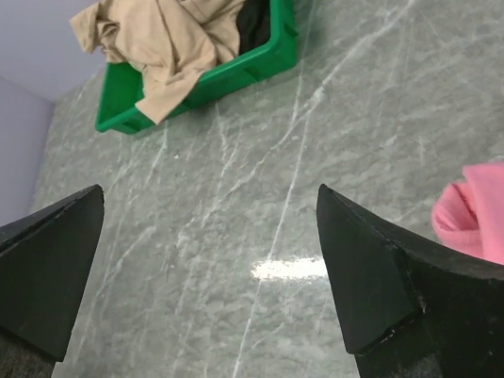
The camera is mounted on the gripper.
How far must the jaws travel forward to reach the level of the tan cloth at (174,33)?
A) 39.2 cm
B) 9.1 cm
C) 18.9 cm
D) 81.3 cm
A
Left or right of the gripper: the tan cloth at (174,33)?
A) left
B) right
A
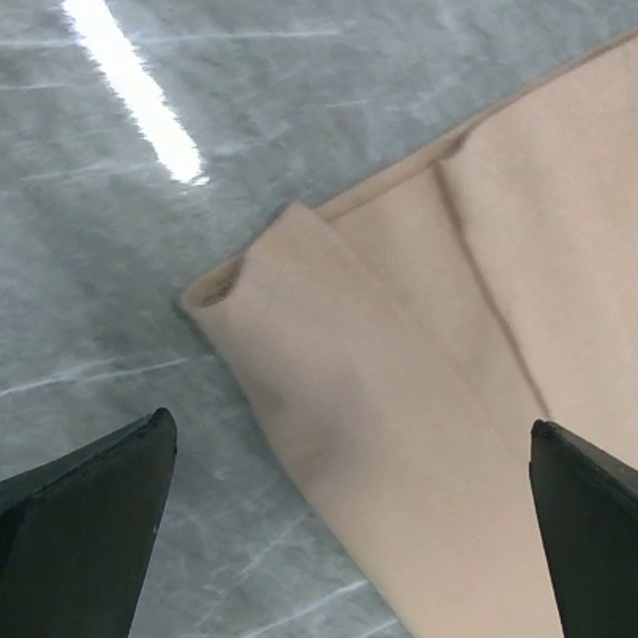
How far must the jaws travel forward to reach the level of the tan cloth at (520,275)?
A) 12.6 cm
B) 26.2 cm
A
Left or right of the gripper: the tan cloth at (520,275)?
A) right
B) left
A
